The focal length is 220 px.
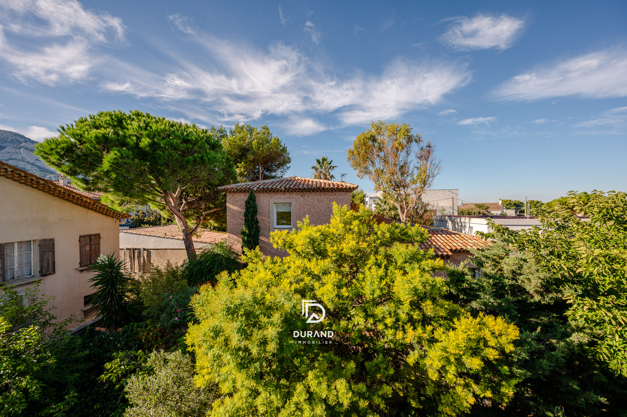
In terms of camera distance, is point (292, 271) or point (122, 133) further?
point (122, 133)

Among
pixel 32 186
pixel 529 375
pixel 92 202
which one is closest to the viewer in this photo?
pixel 529 375

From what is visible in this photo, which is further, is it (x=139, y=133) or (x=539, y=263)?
(x=139, y=133)

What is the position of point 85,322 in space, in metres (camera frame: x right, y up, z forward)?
(-10.68, -5.37, 10.55)

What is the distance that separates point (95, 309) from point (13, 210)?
15.6ft

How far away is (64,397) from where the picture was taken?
19.6 ft

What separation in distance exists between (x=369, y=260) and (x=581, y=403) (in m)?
7.70

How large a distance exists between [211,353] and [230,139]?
23635mm

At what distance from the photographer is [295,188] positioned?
14.1 metres

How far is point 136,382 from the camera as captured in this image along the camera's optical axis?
18.7 ft

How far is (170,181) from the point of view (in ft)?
43.4

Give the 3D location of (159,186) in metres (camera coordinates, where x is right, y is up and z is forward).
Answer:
(-9.10, 1.31, 13.27)

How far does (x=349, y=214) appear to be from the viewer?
719 centimetres

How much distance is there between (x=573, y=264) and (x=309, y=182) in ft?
39.5

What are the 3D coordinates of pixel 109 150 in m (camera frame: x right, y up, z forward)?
(-11.02, 3.14, 12.12)

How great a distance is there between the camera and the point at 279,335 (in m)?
4.25

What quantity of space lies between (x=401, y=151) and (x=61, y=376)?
89.5ft

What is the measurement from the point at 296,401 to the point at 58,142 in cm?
1616

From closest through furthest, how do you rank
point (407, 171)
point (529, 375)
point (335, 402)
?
point (335, 402)
point (529, 375)
point (407, 171)

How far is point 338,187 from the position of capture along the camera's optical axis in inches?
552

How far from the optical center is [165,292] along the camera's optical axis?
9.23 meters

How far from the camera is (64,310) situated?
1006 cm

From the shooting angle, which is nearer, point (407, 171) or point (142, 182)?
point (142, 182)
